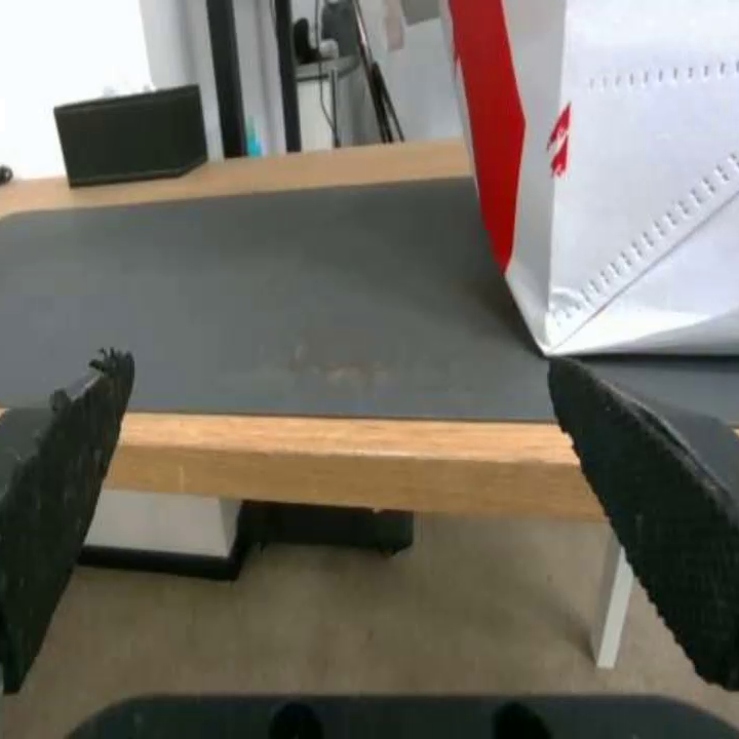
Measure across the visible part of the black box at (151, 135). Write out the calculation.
Physical size ≈ 22.7 cm
Edges: (61, 149), (203, 127)
Size in pixels = √((203 - 61)² + (149 - 127)²) = 144 px
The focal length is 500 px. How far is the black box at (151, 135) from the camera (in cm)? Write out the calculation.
Depth = focal length × physical size / size in pixels = 500 × 22.7 / 144 = 78.8 cm
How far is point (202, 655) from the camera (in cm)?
110.2
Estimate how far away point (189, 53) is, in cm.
100.7
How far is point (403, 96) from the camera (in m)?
2.86
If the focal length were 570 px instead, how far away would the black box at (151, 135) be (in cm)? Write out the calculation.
Depth = focal length × physical size / size in pixels = 570 × 22.7 / 144 = 89.9 cm
